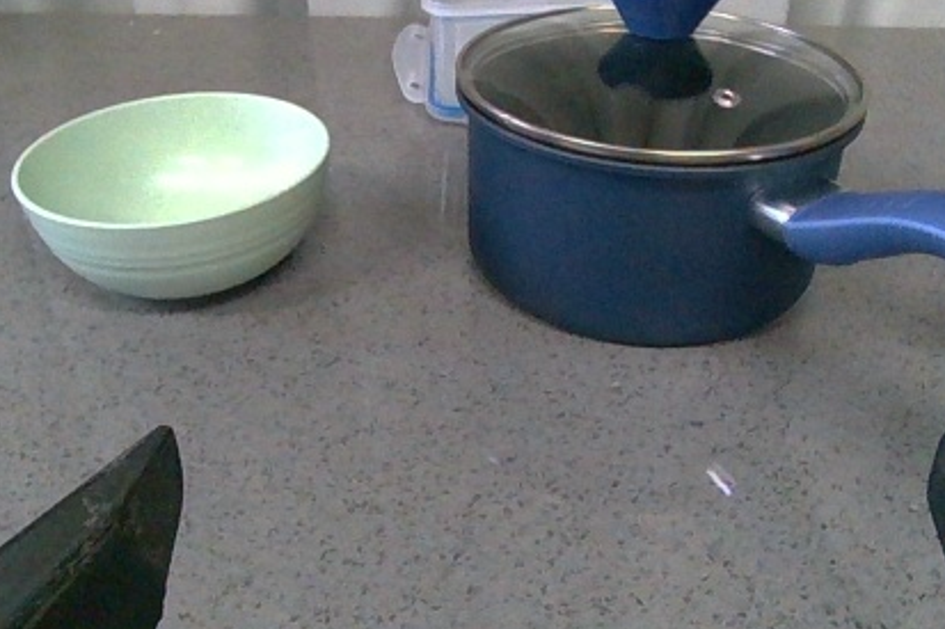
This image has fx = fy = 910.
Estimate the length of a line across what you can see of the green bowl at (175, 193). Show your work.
Actual span ≈ 11.9 cm
Edge pixels: (23, 212), (324, 182)
Span in the image = √((324 − 23)² + (212 − 182)²) = 302 px
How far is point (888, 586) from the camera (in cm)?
27.1
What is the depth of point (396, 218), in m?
0.464
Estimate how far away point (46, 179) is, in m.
0.399
